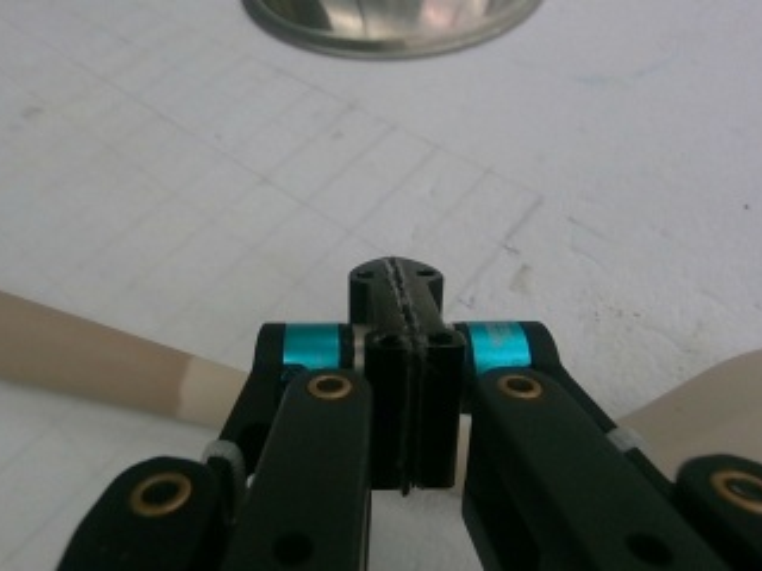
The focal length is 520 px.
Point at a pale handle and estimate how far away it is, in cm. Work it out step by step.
Location: (13, 341)
Edges: (24, 383), (45, 305)
Size in the image = sqrt((45 - 24)**2 + (383 - 305)**2) = 81 px
Physical size ~ 2.1 cm
Depth = focal length * physical size / size in the image = 520 * 2.1 / 81 = 13.5 cm
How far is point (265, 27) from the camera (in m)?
0.230
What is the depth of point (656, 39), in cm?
20.4
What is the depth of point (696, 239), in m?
0.149
